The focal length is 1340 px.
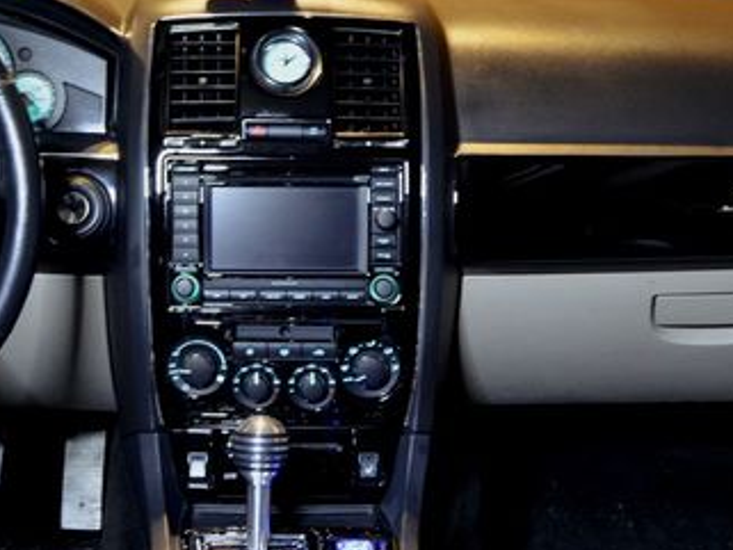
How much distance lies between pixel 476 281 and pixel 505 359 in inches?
7.4

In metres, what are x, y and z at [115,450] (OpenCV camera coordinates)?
(-0.51, 0.36, 2.72)

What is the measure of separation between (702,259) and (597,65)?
340 mm

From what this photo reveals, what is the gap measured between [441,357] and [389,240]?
0.22 metres

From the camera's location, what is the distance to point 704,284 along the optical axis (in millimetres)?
2131

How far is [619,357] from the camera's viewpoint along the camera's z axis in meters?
2.22

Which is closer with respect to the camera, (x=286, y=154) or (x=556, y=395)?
(x=286, y=154)

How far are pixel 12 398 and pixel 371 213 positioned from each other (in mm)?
736

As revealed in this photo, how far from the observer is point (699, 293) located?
84.4 inches

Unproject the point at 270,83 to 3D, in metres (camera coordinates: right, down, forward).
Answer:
(-0.13, -0.26, 1.82)

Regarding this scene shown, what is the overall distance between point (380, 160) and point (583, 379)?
0.63m

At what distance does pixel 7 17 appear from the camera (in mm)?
1859

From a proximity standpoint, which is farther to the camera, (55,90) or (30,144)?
(55,90)

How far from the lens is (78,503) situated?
9.00 ft

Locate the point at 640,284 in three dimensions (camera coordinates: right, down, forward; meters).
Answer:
(0.42, 0.01, 2.11)

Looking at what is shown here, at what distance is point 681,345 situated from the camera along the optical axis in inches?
87.0

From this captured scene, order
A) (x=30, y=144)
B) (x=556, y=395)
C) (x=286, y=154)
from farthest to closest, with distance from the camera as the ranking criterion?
(x=556, y=395) → (x=286, y=154) → (x=30, y=144)

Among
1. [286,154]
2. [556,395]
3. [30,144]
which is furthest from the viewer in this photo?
[556,395]

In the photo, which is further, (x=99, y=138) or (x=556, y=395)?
(x=556, y=395)

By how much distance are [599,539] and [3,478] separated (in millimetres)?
1240

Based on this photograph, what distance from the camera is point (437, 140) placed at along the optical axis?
187cm

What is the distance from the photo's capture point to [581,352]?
2200mm

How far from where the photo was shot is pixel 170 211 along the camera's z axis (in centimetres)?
182
